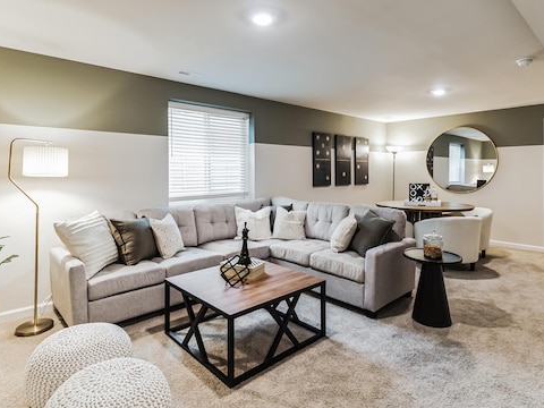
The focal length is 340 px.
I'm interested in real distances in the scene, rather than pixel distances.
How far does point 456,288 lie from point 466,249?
0.75 m

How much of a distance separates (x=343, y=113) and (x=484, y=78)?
2537 mm

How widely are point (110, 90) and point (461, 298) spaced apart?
13.6 feet

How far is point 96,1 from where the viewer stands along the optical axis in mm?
2170

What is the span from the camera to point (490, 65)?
330cm

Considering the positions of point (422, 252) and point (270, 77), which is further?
point (270, 77)

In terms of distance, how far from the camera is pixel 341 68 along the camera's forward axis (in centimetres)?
347

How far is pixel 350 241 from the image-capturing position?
339cm

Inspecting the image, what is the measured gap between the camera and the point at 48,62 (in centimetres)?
314

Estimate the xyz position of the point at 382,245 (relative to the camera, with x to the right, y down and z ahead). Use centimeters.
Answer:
(103, 39, 314)

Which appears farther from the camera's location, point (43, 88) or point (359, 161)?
point (359, 161)

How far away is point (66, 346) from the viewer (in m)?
1.80

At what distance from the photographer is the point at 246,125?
486 centimetres

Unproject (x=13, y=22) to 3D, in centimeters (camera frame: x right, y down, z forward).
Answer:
(-186, -130, 247)

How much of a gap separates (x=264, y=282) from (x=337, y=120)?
425 cm

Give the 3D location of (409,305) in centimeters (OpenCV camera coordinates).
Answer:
(131, 96, 319)

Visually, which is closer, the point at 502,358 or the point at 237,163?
the point at 502,358

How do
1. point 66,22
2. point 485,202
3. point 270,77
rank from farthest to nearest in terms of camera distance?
point 485,202, point 270,77, point 66,22

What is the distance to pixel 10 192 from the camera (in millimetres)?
3001

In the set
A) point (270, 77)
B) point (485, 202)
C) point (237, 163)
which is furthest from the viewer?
point (485, 202)

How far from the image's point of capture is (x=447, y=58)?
123 inches

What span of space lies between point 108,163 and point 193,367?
2.31 meters

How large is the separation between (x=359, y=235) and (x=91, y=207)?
2697 millimetres
